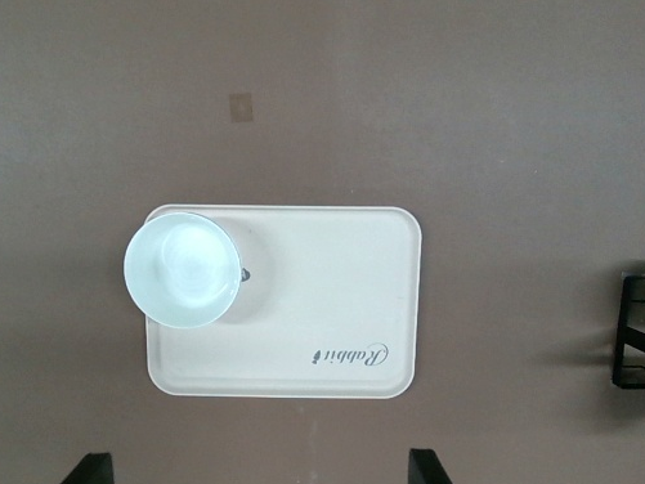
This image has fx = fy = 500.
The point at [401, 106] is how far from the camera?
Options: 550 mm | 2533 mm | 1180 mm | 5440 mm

550 mm

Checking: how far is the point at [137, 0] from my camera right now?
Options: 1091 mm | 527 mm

527 mm

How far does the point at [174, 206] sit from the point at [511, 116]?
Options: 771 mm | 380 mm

380 mm

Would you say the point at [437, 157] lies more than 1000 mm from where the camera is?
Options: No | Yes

No

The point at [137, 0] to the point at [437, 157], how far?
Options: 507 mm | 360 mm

360 mm

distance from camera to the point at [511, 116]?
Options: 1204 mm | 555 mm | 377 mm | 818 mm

555 mm

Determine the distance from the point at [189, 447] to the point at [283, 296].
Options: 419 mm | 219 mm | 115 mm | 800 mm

219 mm

